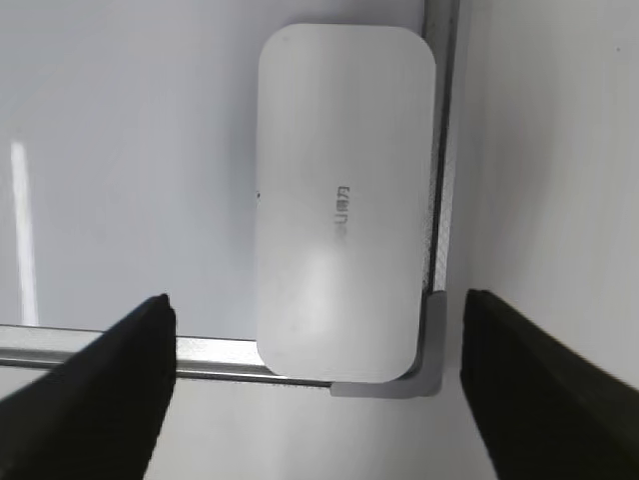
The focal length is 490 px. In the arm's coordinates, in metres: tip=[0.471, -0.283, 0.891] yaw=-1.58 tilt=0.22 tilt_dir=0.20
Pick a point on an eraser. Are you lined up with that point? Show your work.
Eraser: pixel (343, 201)
Spot straight below the gripper: (321, 255)
Offset right in the picture ≈ 0.009 m
Offset up in the picture ≈ 0.020 m
Picture right, in the arm's axes = (cos(yaw), sin(yaw)) = (cos(-1.58), sin(-1.58)) = (-0.009, -1.000)
Picture up, in the arm's axes = (-sin(yaw), cos(yaw)) = (1.000, -0.009)
Move = offset right × picture right + offset up × picture up = 0.009 × (-0.009, -1.000) + 0.020 × (1.000, -0.009) = (0.020, -0.009) m
Target = tip + move = (0.471, -0.283) + (0.020, -0.009) = (0.491, -0.292) m
Distance to move = √(0.020² + (-0.009)²) = 0.022 m
Lined up (within 0.02 m)? 0.022 ≥ 0.02, so no
